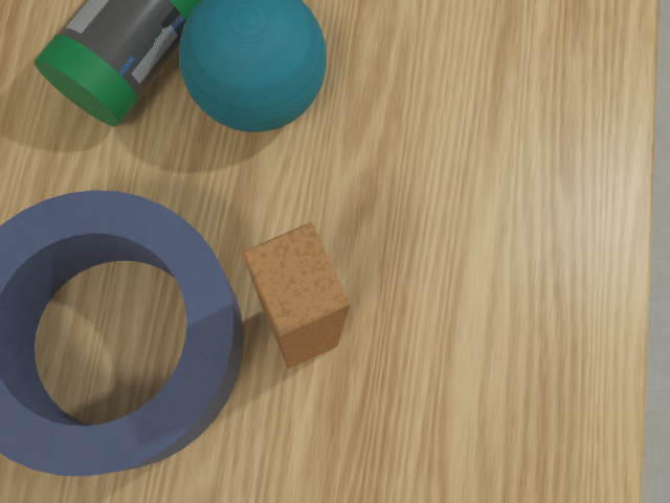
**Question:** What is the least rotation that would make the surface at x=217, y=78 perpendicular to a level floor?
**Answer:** Approximately 40 degrees.

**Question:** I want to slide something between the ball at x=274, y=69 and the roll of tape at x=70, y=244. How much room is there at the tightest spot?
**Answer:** Approximately 1.9 inches.

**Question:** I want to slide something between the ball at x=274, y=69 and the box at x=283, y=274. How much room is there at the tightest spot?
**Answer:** Approximately 2.8 inches.

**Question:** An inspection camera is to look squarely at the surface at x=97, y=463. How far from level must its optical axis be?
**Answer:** Approximately 90 degrees.

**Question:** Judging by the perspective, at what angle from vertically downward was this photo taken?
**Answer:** Approximately 14 degrees.

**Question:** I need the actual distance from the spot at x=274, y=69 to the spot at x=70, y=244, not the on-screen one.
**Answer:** Approximately 4.4 inches.

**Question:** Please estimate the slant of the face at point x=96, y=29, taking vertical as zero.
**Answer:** Approximately 88 degrees.

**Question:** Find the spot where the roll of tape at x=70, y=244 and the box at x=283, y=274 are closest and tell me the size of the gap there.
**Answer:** Approximately 0.4 inches.

